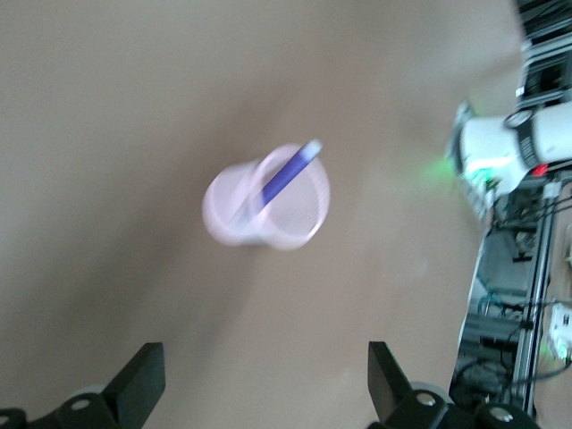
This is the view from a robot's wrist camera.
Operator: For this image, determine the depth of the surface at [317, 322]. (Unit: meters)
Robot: 0.472 meters
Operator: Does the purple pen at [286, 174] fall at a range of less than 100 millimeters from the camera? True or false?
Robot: false
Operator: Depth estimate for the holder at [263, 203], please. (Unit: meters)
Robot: 0.296 meters
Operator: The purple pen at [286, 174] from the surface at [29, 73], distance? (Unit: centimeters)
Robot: 22.1 centimeters
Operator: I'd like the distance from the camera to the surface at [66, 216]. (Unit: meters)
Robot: 0.290 meters
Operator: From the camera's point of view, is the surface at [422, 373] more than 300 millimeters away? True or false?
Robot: true
